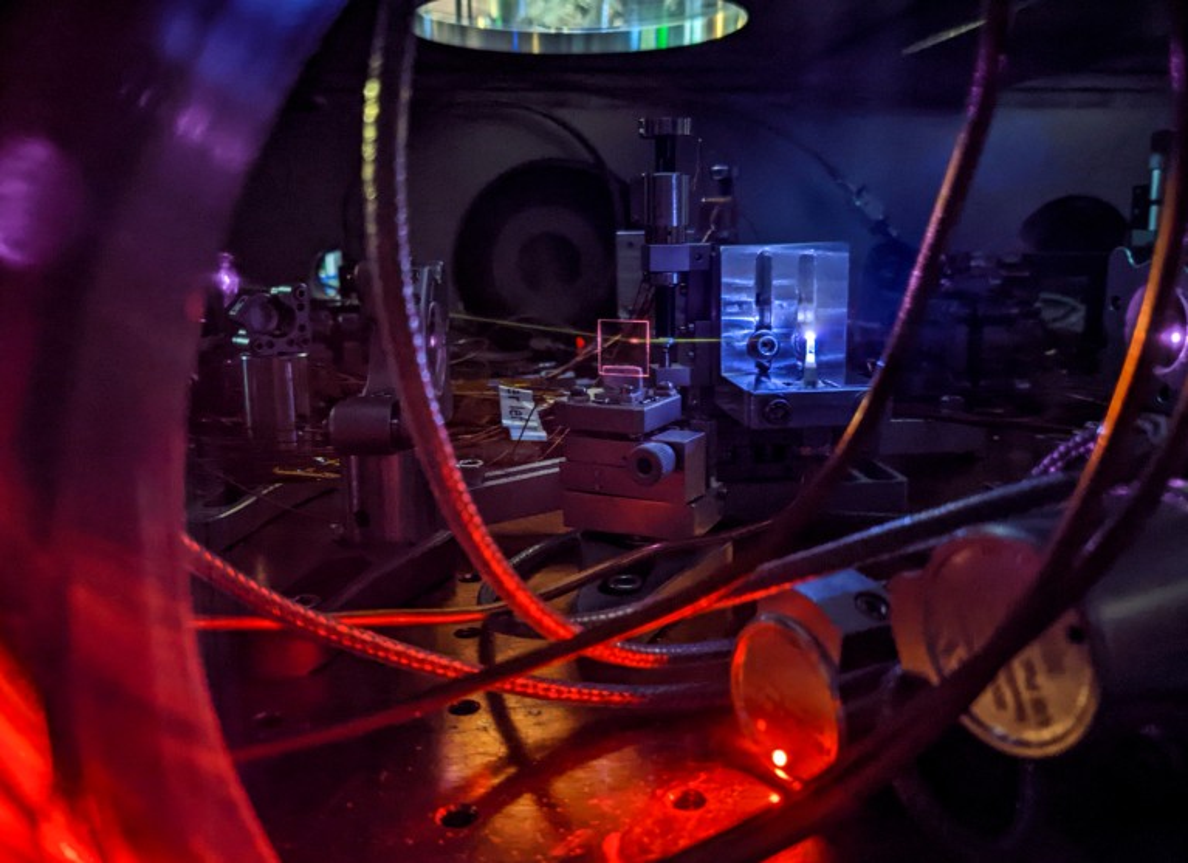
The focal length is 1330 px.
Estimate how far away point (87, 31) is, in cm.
13.3
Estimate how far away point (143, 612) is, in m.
0.135
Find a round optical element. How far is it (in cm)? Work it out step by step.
Location: (787, 697)
Opposite edges: (762, 615), (810, 778)
Size in the image = sqrt((810 - 762)^2 + (778 - 615)^2) = 170 px
Real size ≈ 2.5 cm
Depth = focal length * real size / size in the image = 1330 * 2.5 / 170 = 19.6 cm
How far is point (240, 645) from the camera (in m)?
0.243
